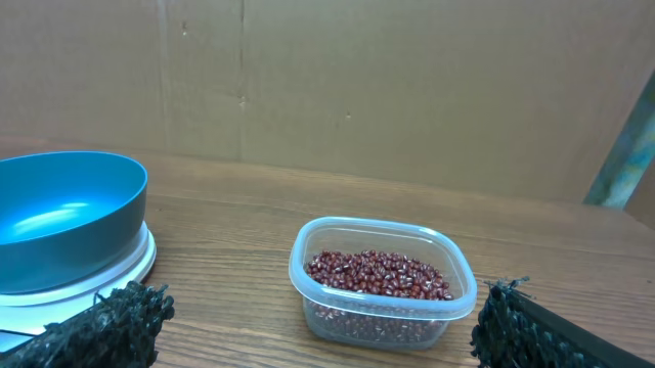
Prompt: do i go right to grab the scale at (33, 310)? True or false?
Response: False

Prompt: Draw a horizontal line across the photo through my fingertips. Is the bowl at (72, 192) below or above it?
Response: In the photo, the bowl at (72, 192) is above the fingertips.

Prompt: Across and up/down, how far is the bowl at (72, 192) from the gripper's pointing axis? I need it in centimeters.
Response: To center the bowl at (72, 192) on the tool axis, the gripper moves 27.6 cm left and 8.8 cm down.

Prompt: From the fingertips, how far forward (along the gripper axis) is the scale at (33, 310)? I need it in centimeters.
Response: Around 12.3 cm forward.

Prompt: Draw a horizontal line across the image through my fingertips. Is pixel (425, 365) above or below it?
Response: Pixel (425, 365) appears below the fingertips in the image.

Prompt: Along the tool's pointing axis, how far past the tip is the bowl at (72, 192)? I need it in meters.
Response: 0.247 m ahead.

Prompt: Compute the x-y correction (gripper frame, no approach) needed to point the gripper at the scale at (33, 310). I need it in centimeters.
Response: The gripper should go 23.3 cm left and 13.1 cm down.

